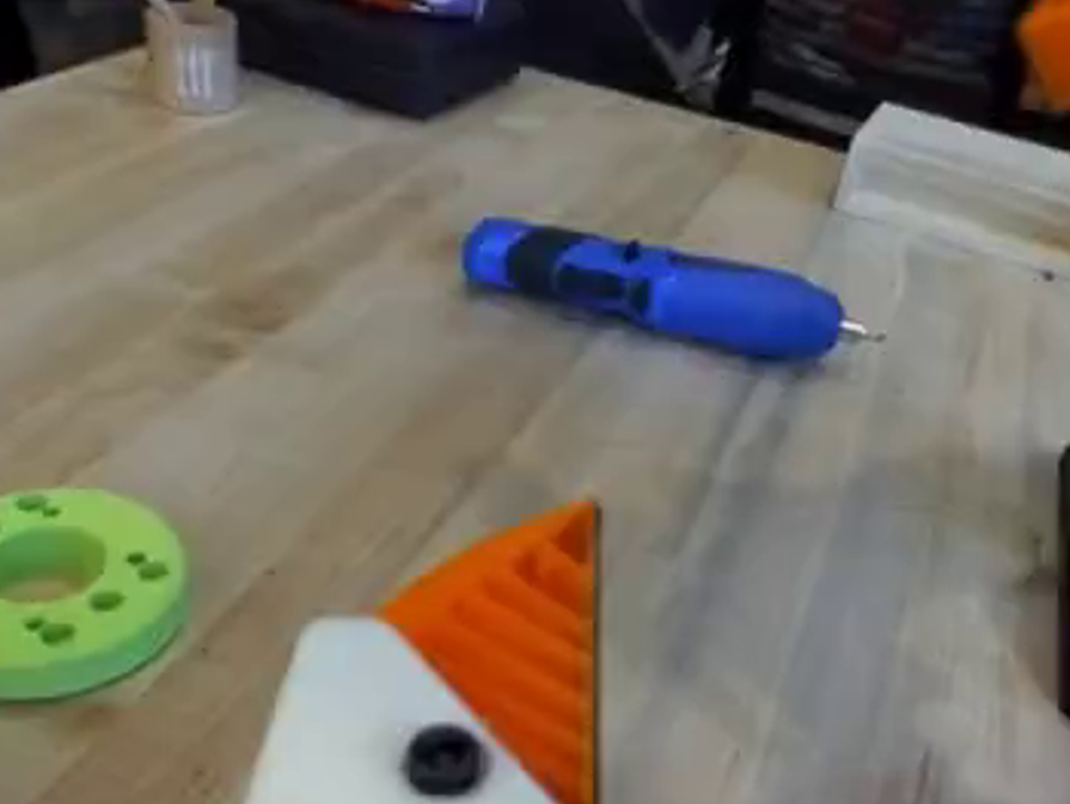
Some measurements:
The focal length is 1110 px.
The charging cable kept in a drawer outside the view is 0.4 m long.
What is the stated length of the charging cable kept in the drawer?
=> The charging cable is stated to be 0.4 m long.
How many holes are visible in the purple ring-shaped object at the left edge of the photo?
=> The ring-shaped object at the left edge is not purple but lime green, and it has several holes.
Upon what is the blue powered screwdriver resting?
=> On the wooden tabletop
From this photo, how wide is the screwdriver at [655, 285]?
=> 5 centimeters
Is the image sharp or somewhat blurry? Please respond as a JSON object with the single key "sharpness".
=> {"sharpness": "somewhat blurry"}
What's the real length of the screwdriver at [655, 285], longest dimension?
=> 24 centimeters
